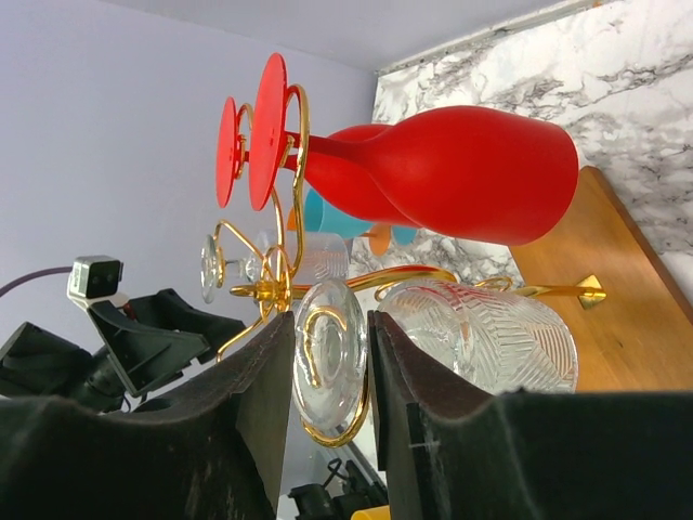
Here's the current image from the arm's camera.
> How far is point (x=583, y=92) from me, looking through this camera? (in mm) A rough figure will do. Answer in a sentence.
The camera is 433 mm from point (x=583, y=92).
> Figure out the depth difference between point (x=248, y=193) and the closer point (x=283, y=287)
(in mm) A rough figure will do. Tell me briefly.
572 mm more distance.
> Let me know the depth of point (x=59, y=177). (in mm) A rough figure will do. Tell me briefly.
Estimated at 696 mm.
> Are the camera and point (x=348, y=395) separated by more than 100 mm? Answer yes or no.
yes
